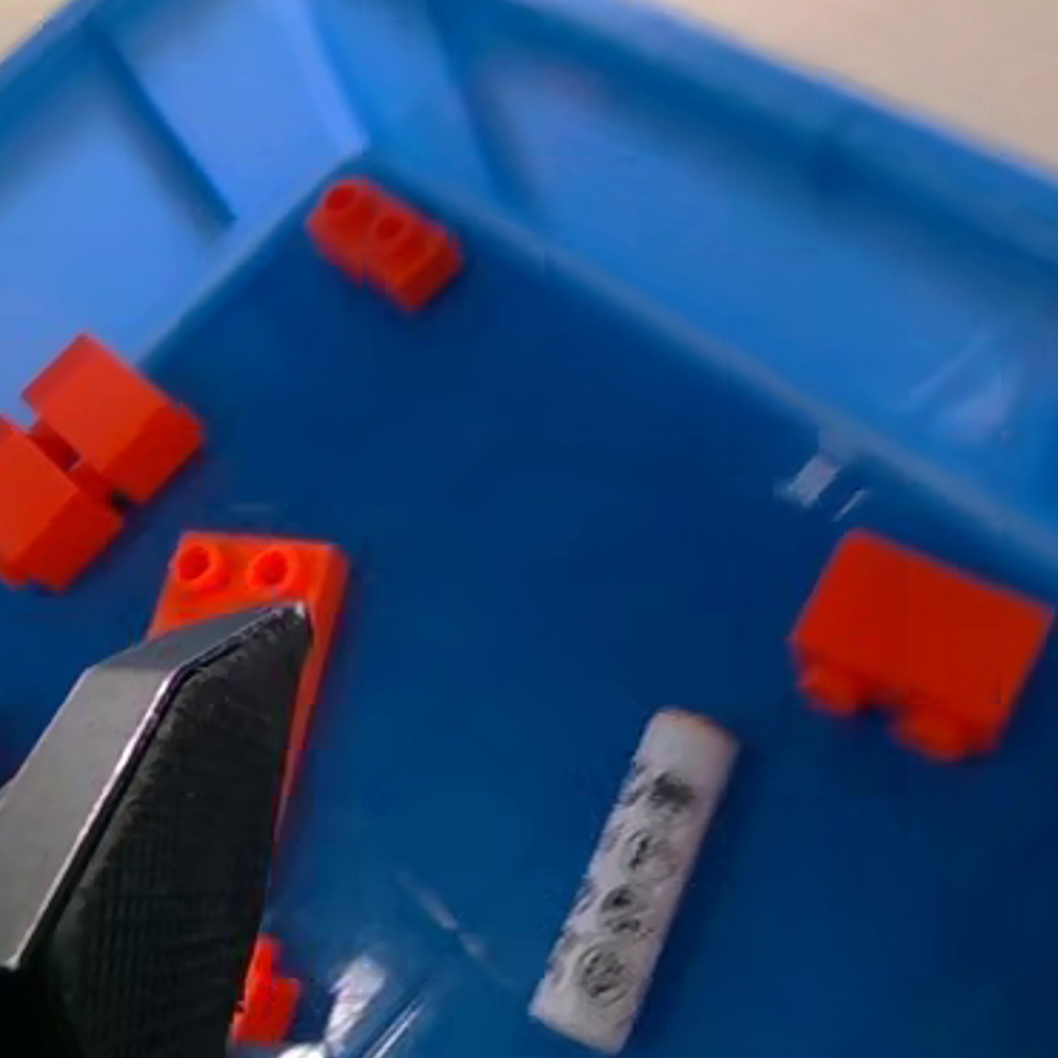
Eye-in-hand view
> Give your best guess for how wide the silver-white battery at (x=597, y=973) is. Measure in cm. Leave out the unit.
1.3
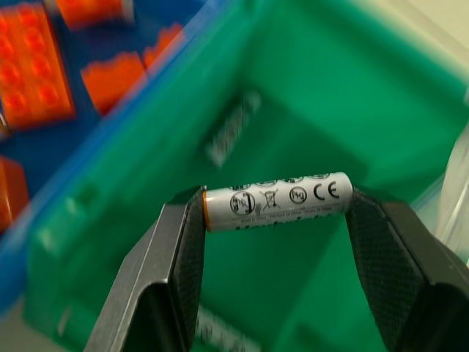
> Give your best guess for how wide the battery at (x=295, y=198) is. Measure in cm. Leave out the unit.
1.3
